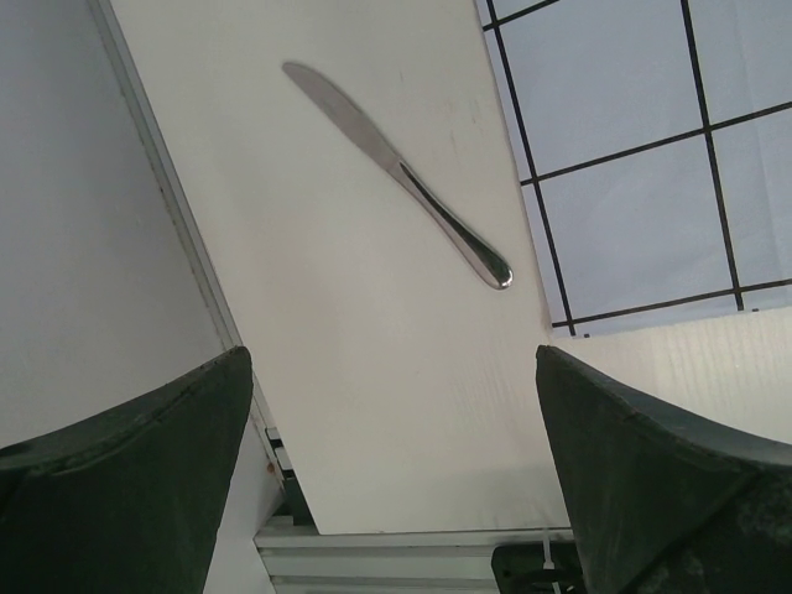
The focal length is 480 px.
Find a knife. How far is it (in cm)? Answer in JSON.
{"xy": [331, 99], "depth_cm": 29.0}
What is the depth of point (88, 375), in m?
0.33
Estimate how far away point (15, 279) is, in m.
0.30
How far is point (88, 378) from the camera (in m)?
0.33
